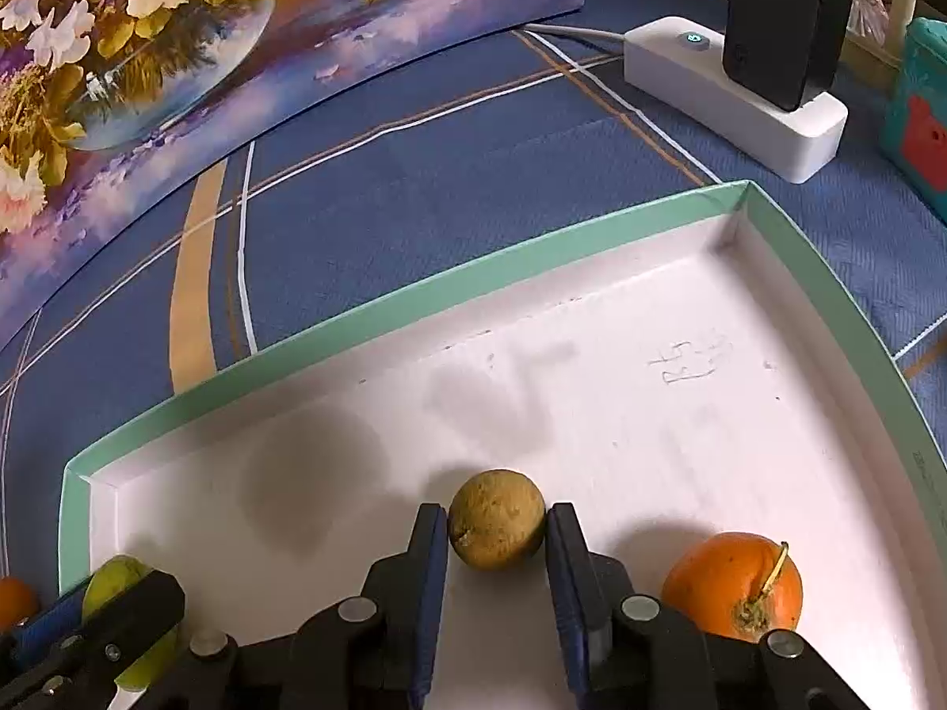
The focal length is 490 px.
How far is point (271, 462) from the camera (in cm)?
16.0
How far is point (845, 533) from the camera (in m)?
0.112
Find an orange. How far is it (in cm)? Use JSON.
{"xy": [735, 586], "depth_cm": 9.0}
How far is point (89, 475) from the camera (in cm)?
15.5
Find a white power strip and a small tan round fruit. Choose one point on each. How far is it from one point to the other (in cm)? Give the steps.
White power strip: at (731, 86), depth: about 16.5 cm
Small tan round fruit: at (497, 517), depth: about 11.0 cm
Gap across the image: about 19.6 cm
Depth gap = 16.5 - 11.0 = 5.5 cm
Total distance = sqrt(gap across the image^2 + depth gap^2) = sqrt(19.6^2 + 5.5^2) = 20.4 cm
